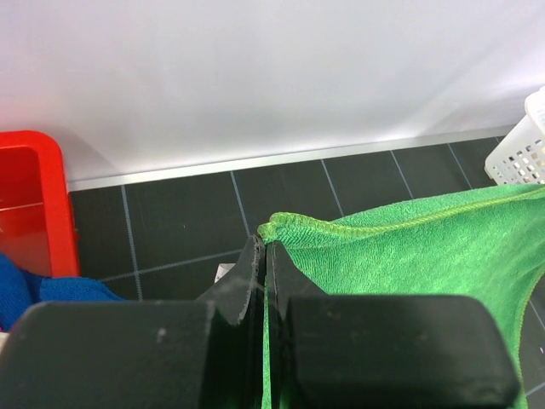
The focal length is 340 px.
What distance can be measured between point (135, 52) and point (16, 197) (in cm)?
15.6

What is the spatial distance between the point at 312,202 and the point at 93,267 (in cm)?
21.6

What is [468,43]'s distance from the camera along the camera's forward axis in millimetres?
302

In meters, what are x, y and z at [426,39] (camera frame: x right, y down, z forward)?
(0.128, -0.140, 0.277)

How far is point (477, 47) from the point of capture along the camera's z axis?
0.31 metres

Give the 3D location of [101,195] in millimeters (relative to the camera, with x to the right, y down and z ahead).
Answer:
(-153, -10, 296)

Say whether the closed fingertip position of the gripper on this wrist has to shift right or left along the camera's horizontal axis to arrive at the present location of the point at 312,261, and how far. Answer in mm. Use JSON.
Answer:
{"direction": "right", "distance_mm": 23}

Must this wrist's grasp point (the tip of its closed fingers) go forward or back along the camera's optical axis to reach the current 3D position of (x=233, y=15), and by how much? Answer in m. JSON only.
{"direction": "forward", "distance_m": 0.049}

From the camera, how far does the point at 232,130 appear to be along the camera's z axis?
1.004 ft

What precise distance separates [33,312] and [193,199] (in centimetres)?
29.2

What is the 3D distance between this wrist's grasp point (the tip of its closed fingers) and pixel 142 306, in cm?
11.7

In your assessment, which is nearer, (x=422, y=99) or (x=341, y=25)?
(x=341, y=25)

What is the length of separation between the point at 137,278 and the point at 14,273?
8.8cm

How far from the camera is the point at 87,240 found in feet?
0.91

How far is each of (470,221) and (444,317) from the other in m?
0.24

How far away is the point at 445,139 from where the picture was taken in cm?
46.8

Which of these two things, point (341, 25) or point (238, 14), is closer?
point (238, 14)

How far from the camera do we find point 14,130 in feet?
0.73

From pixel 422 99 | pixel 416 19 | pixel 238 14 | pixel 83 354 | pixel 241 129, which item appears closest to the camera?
pixel 83 354

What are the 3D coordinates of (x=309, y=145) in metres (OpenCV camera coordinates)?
(0.041, -0.069, 0.380)

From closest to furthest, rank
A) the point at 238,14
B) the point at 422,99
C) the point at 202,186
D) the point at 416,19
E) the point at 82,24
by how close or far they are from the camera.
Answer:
the point at 82,24, the point at 238,14, the point at 416,19, the point at 202,186, the point at 422,99

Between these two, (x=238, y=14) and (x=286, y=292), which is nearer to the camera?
(x=286, y=292)

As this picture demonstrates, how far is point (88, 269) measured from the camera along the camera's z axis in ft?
0.88

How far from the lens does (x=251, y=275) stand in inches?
3.83

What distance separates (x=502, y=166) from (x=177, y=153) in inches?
16.23

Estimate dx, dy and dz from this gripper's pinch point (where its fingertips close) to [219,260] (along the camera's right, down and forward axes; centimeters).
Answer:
(-4.6, 3.1, 15.6)

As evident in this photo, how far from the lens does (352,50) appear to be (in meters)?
0.26
